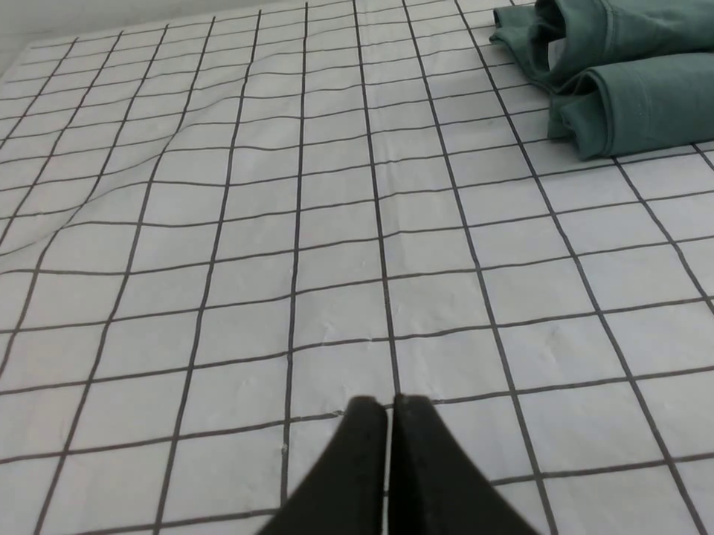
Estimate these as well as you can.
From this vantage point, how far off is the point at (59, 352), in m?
approx. 0.336 m
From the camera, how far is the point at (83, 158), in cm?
approx. 49.6 cm
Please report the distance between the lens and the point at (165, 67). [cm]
approx. 61.4 cm
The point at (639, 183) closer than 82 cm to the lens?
yes
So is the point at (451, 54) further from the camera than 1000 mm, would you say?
no
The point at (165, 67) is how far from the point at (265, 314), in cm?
approx. 36.6 cm
